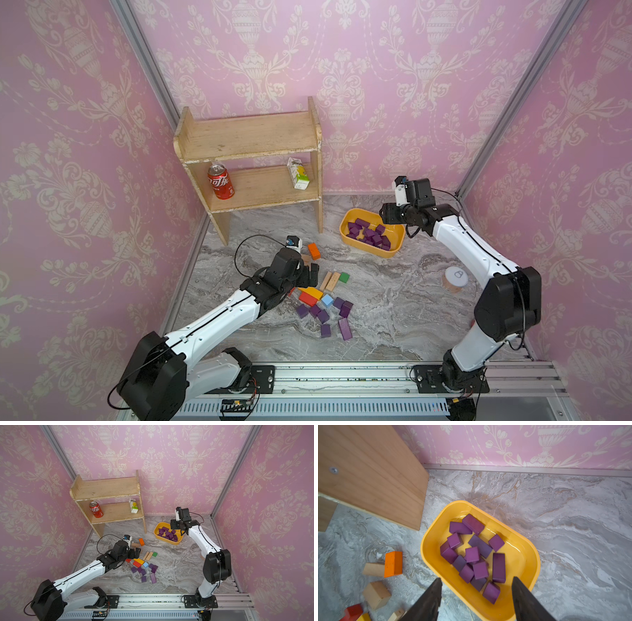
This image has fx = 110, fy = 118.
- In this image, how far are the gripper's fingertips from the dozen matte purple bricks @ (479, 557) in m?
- Straight-line range from the fingertips to the dozen matte purple bricks @ (479, 557): 0.164 m.
